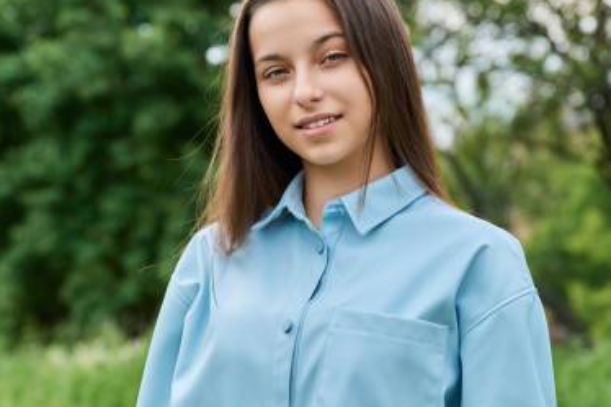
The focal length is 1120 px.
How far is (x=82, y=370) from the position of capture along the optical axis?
23.4ft

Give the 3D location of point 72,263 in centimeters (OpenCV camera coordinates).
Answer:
(-292, 76, 1399)

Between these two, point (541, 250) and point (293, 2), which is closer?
point (293, 2)

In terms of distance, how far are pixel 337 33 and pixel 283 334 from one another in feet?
1.59

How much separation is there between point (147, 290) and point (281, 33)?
459 inches

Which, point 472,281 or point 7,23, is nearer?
point 472,281

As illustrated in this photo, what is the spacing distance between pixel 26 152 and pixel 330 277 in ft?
40.9

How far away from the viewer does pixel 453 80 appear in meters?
11.3

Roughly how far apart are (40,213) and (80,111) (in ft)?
4.32

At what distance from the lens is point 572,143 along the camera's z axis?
44.4 feet

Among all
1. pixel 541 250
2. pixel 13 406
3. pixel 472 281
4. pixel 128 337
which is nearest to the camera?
pixel 472 281

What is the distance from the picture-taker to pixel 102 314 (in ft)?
42.7

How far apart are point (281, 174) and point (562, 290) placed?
17.3 metres

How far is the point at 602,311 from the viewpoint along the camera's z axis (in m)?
18.1

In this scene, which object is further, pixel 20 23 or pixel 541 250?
pixel 541 250

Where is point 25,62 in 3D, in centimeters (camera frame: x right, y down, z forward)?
(-330, -165, 1322)

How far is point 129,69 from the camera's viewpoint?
12.8 meters

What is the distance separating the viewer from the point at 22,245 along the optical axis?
13540 millimetres

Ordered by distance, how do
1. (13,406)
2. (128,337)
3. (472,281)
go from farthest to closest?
(128,337)
(13,406)
(472,281)

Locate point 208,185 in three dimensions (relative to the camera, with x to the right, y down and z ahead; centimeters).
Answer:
(-19, -4, 224)

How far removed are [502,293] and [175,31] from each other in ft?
37.2

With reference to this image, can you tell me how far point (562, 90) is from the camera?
1152 cm

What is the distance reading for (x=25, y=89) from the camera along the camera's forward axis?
13219 millimetres
